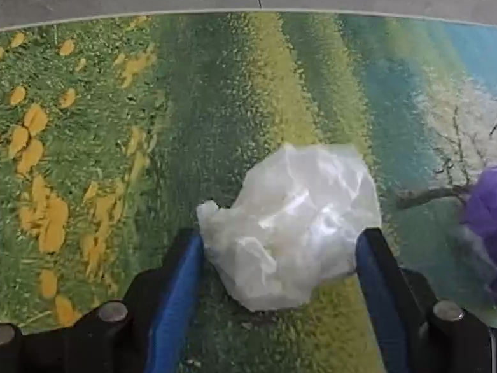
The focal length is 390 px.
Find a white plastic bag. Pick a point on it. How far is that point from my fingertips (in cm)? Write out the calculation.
Where the fingertips would meet: pixel (280, 236), depth ≈ 13.1 cm
White plastic bag: pixel (291, 230), depth ≈ 11.9 cm
Forward = object depth - fingertip depth = 11.9 - 13.1 = -1.2 cm
Right of the fingertips ≈ 0.3 cm
Down from the fingertips ≈ -0.5 cm
Total distance = √(forward² + right² + down²) = √((-1.2)² + 0.3² + (-0.5)²) = 1.3 cm
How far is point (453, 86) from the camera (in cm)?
20.7
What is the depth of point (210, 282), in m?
0.130
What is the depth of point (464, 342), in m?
0.065
